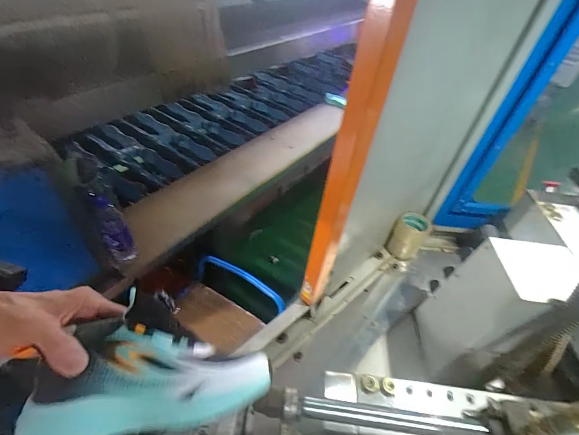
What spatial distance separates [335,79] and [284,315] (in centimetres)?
206.6

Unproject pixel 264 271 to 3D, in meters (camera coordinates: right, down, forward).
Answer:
(-0.149, 0.321, 1.811)

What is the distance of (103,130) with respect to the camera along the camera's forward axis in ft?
4.897

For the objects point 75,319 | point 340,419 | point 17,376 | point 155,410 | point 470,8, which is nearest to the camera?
point 155,410

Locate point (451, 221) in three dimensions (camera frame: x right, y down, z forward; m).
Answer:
(0.511, 0.012, 0.952)

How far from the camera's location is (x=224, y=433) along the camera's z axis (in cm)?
52.0

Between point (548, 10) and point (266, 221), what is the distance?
1.588 metres

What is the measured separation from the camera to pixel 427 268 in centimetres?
102.3

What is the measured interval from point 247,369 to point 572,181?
0.854 meters

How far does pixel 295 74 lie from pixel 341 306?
214.2 cm

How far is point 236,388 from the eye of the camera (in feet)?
0.901

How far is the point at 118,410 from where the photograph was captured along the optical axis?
0.263 metres

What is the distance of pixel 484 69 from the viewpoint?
2.048ft

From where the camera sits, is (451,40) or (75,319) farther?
(451,40)

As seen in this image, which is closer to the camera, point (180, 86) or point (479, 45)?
point (479, 45)

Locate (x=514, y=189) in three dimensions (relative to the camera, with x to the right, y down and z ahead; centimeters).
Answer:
(66.3, -8.3, 89.1)

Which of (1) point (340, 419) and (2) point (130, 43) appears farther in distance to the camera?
(2) point (130, 43)

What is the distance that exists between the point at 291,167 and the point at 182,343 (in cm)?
109.8

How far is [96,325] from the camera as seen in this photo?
0.302 m

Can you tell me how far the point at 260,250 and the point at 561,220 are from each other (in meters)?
1.454

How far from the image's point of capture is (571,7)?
56.0 cm

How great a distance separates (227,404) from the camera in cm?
26.8

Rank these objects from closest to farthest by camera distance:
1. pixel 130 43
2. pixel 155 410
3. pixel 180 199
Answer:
pixel 155 410
pixel 130 43
pixel 180 199
